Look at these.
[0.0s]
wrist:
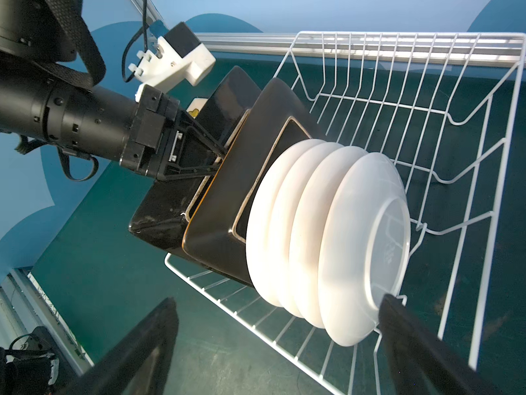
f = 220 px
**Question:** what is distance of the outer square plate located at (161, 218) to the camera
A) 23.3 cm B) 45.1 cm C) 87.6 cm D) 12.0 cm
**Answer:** A)

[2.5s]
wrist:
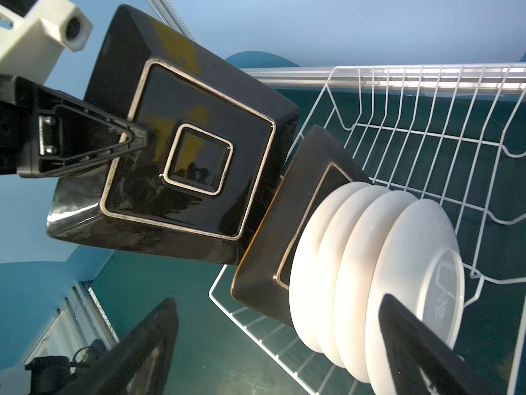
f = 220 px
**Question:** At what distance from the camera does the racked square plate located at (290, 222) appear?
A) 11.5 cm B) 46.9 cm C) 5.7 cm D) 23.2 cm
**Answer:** D)

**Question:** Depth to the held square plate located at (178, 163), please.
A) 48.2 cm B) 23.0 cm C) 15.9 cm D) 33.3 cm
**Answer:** B)

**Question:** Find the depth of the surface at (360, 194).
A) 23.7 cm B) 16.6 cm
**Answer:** A)

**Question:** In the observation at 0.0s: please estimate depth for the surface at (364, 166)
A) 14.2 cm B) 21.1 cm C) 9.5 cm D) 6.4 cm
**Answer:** B)

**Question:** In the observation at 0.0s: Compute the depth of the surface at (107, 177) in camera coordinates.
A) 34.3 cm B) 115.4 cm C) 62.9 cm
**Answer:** C)

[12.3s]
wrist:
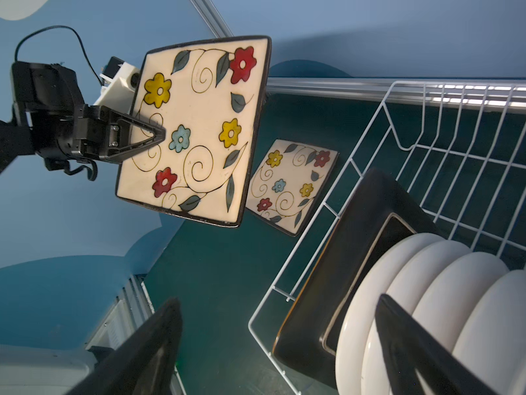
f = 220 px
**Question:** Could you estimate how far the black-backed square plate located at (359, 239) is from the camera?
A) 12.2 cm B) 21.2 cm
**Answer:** B)

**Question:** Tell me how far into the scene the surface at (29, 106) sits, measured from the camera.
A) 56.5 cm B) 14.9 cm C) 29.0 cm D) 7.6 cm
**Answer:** C)

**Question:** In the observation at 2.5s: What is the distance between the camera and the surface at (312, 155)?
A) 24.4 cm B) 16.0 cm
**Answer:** A)

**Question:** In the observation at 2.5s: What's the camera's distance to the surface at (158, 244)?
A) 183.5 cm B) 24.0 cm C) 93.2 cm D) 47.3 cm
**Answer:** B)

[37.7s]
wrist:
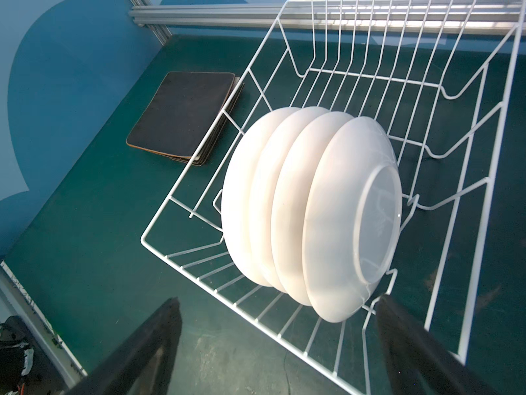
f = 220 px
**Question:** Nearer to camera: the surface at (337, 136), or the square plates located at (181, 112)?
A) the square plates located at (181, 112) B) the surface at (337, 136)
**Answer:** B)

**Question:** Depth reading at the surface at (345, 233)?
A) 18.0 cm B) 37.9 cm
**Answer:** A)

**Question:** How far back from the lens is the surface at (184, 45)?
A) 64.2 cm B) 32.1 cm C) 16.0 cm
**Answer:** A)

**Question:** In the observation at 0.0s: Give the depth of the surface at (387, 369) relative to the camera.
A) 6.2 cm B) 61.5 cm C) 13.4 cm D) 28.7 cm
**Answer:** D)

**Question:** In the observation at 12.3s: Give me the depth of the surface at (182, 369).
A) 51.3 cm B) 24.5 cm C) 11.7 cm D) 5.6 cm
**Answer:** A)

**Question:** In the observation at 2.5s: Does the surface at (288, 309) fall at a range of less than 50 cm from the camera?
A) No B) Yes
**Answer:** B)

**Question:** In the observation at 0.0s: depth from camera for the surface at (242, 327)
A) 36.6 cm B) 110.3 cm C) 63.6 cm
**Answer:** A)

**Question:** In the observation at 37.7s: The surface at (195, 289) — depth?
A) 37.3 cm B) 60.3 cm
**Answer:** A)

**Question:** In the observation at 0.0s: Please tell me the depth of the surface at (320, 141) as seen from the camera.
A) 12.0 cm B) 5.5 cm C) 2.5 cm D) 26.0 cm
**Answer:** D)

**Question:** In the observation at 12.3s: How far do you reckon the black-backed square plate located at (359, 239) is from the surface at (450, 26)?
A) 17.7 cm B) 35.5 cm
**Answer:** B)

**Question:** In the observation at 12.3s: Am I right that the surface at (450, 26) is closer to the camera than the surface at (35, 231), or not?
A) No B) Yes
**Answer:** B)

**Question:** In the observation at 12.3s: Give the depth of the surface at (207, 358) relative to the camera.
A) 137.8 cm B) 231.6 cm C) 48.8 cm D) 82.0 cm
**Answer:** C)

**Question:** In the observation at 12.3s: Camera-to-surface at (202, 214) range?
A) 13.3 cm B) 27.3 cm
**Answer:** B)

